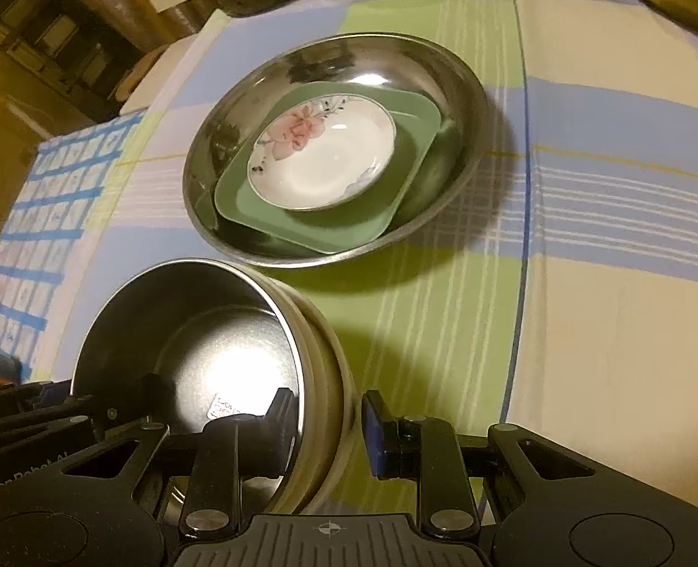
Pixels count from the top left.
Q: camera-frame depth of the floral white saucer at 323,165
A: Approximately 27.8 cm.
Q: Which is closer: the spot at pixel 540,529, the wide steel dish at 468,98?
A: Closer: the spot at pixel 540,529
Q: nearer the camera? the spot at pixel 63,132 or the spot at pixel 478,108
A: The closer one is the spot at pixel 478,108.
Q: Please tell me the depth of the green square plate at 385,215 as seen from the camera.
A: 24.6 cm or so.
